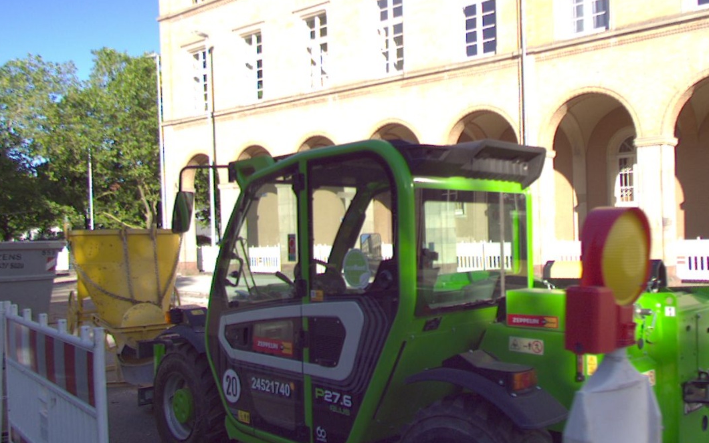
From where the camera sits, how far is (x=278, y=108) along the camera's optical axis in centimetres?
2316

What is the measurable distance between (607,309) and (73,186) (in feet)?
204

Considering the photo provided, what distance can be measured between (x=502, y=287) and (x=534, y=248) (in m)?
0.30

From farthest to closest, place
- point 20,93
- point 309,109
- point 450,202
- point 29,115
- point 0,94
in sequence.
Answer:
point 0,94, point 20,93, point 29,115, point 309,109, point 450,202

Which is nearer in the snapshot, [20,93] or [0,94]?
[20,93]

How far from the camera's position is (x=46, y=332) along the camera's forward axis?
12.3 m

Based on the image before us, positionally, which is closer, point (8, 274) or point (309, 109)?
point (8, 274)

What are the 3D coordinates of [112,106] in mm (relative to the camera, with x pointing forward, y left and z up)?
(43172, 15186, 7016)

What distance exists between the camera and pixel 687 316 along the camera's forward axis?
2744 mm

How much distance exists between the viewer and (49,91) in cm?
4088

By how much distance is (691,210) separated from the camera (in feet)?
4.24

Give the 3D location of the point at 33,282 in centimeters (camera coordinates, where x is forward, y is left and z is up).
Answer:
(1263, 591, -110)

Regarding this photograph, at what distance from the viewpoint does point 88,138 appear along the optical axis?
140 feet

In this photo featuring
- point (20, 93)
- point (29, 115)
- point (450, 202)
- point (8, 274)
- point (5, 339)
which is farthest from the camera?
point (20, 93)

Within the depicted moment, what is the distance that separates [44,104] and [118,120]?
591 centimetres

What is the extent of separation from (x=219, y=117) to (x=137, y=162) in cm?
2321

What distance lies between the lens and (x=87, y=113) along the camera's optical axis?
45853 mm

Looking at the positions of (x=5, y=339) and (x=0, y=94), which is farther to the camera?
(x=0, y=94)

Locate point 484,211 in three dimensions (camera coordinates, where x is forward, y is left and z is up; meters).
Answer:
(3.22, -0.64, 0.04)

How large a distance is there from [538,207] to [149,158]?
44382 millimetres

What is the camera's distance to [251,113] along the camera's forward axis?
23984 millimetres

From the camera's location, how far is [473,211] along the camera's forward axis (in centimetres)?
321

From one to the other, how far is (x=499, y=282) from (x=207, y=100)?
23.5 meters
